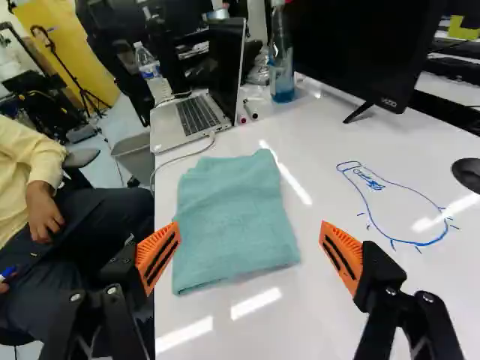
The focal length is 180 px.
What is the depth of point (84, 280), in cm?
48.9
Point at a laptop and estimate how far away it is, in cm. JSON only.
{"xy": [181, 123], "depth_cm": 53.9}
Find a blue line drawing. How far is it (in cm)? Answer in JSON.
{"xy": [370, 185], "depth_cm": 28.4}
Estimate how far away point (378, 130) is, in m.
0.37
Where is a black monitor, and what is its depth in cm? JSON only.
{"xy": [364, 48], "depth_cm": 34.2}
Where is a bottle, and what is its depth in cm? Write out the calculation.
Pixel: (280, 52)
Endpoints: (269, 51), (291, 51)
Span in the image = 291 - 269 = 22 px
Real span ≈ 5.9 cm
Distance from the camera = focal length · real span / span in the image = 180 · 5.9 / 22 = 48.3 cm
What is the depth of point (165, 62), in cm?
64.3
